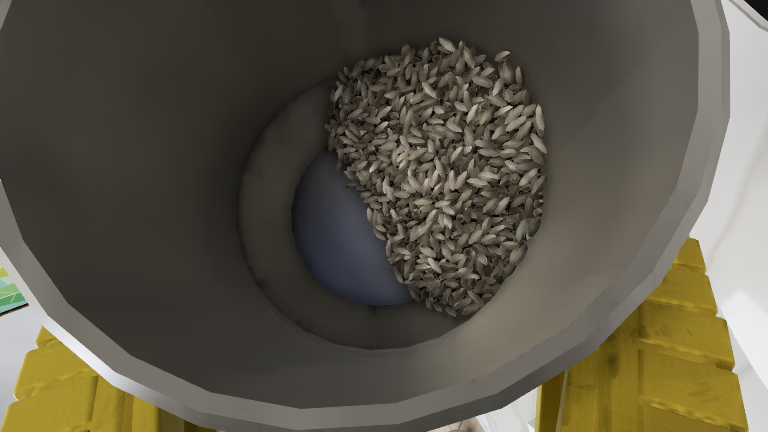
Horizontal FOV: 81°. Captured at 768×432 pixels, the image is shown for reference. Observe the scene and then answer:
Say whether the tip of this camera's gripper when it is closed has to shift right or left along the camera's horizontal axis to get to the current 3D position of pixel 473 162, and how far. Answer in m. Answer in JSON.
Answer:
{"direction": "right", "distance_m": 0.031}

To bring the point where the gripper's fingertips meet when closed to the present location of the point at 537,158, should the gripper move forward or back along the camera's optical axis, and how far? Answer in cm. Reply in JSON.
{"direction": "back", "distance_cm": 2.0}

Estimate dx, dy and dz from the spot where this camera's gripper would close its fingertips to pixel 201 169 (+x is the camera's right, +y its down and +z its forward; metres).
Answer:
(-0.052, -0.016, -0.014)

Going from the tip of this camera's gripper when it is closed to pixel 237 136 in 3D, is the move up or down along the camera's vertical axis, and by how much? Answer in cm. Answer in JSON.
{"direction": "up", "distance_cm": 2.9}

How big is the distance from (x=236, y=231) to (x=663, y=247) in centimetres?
13.3

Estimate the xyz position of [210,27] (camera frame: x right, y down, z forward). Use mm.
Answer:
(-44, -48, 114)

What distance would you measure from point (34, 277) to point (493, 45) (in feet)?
0.390

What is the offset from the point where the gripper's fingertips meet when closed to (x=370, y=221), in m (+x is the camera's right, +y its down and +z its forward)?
(-0.002, 0.000, 0.026)

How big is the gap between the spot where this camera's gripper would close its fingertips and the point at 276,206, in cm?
4.7

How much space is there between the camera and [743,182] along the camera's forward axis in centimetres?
23.7

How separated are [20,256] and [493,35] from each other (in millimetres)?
117

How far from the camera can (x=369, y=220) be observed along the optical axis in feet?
0.568

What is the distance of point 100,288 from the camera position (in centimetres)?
6.8

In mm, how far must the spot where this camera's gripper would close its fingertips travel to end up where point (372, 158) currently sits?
29

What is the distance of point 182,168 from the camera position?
12.2 cm

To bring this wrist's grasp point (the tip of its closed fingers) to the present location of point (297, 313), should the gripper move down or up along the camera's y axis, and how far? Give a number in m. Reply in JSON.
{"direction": "down", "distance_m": 0.031}

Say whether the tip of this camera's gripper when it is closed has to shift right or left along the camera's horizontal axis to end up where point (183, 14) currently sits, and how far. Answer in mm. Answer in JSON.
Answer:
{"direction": "left", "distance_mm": 44}

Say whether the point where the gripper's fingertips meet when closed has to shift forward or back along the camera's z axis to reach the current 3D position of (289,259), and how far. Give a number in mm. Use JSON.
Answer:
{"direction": "forward", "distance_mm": 22}

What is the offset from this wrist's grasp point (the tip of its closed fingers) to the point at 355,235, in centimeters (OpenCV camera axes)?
(-0.8, 0.5, 2.7)

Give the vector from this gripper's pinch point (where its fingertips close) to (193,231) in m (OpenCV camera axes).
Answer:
(-0.049, 0.002, -0.026)
